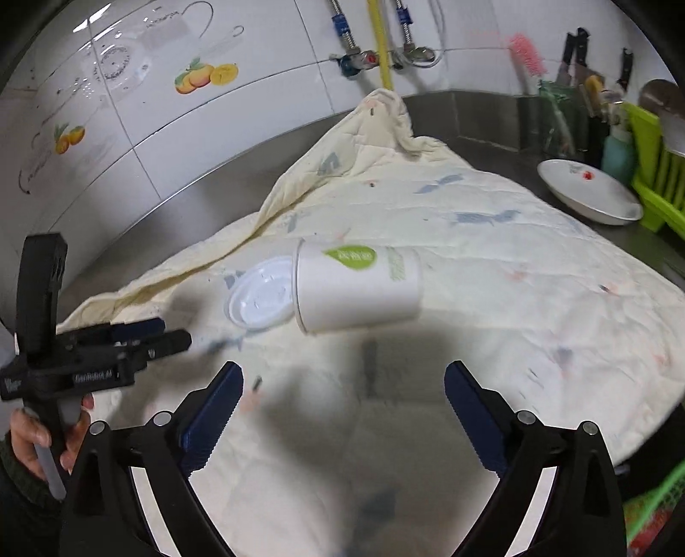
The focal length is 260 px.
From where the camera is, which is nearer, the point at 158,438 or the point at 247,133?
the point at 158,438

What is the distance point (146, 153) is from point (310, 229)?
0.960 ft

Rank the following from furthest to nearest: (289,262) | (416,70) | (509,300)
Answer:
(416,70), (289,262), (509,300)

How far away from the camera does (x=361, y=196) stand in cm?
36.6

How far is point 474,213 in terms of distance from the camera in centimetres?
26.9

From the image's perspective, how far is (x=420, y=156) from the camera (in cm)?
40.7

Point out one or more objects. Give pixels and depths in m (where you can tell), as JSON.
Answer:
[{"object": "cup", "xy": [358, 289], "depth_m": 0.168}, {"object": "green mesh basket", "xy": [655, 506]}, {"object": "pink brush", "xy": [527, 54]}, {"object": "white dish", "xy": [589, 193]}]

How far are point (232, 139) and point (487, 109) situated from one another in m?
0.504

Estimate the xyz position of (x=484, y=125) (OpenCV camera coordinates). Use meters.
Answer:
(0.312, -0.361, 0.426)

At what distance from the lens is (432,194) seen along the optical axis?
31.9 cm

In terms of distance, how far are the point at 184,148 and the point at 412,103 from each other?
438mm

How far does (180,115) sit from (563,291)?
51.9 cm

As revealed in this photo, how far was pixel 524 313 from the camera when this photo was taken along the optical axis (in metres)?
0.170

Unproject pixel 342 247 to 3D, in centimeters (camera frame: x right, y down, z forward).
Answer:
(0.1, -3.0, 17.8)

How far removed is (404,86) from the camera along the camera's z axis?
0.408 m

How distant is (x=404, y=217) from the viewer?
29.8 cm

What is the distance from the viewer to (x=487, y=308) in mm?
185

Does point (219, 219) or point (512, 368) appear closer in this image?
point (512, 368)
